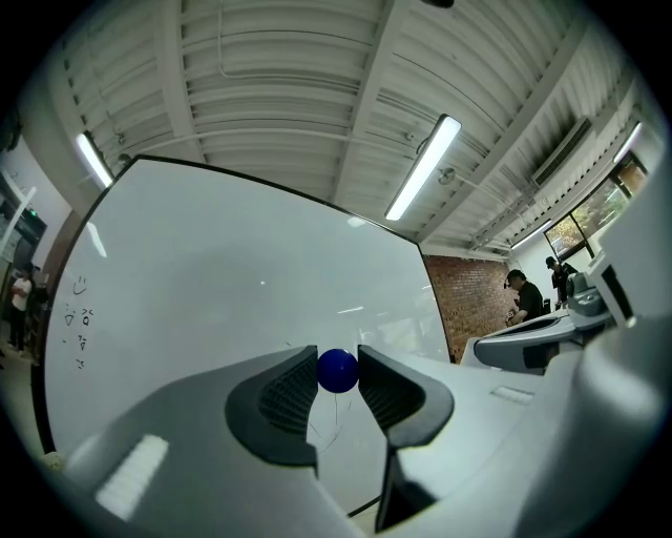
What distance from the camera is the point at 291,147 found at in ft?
4.099

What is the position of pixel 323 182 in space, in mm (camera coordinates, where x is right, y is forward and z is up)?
(-136, 1637, 960)

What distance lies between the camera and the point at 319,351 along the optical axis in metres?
0.290

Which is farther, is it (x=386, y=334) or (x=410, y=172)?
(x=410, y=172)

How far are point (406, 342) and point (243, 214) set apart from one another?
22.07 inches

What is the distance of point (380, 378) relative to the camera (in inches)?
2.81

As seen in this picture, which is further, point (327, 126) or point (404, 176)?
point (404, 176)

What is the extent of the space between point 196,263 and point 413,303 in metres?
0.619

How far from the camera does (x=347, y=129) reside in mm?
1140

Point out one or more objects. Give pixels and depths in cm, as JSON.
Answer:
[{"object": "small blue magnet", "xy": [337, 369], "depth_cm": 9.2}]

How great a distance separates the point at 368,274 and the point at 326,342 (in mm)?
233

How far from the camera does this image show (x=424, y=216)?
217.8cm

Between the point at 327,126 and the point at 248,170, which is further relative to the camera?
the point at 248,170

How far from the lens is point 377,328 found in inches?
15.40

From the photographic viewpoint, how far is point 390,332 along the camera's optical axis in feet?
1.339

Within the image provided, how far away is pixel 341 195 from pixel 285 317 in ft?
5.438

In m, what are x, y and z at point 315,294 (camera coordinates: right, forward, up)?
(-0.045, 0.342, -0.058)

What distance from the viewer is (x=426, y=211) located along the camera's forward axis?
2078mm
